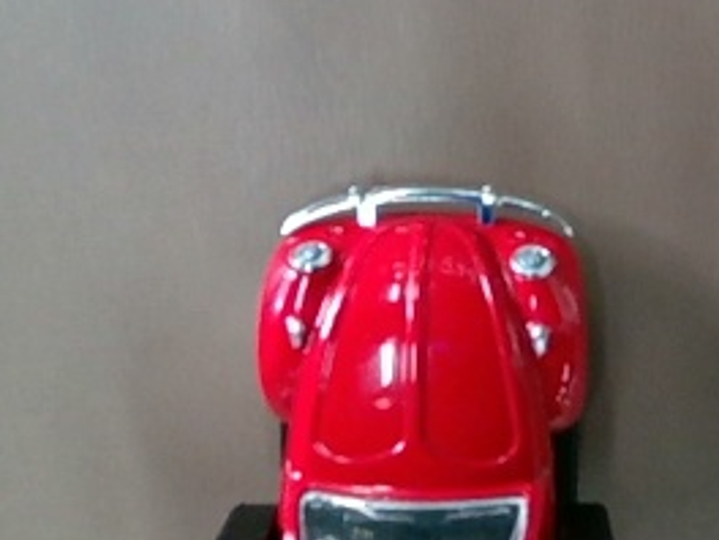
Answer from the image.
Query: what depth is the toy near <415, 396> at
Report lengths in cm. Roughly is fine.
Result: 14 cm.
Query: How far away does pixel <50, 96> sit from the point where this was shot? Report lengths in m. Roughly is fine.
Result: 0.16 m.
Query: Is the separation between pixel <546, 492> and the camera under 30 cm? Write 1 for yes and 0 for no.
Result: 1
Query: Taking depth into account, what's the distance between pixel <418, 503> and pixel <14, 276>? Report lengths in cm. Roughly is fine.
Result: 8 cm.
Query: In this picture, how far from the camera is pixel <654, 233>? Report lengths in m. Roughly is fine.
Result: 0.16 m.
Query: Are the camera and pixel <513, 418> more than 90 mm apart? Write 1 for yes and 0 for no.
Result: 1
